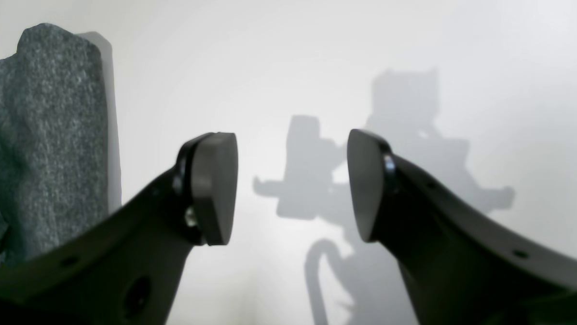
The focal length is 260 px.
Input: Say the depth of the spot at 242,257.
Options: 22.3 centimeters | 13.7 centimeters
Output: 22.3 centimeters
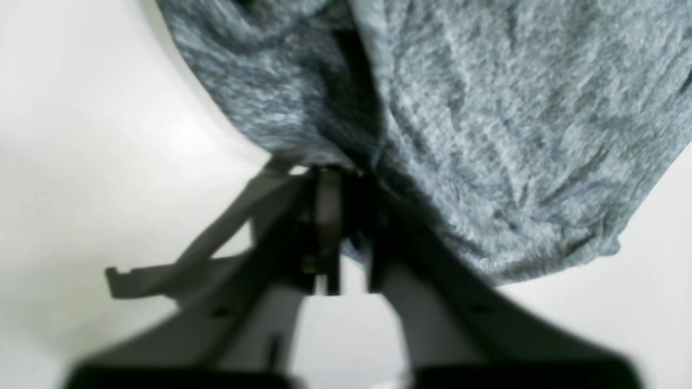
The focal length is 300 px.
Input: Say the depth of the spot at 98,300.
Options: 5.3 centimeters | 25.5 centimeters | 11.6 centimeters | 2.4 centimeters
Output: 11.6 centimeters
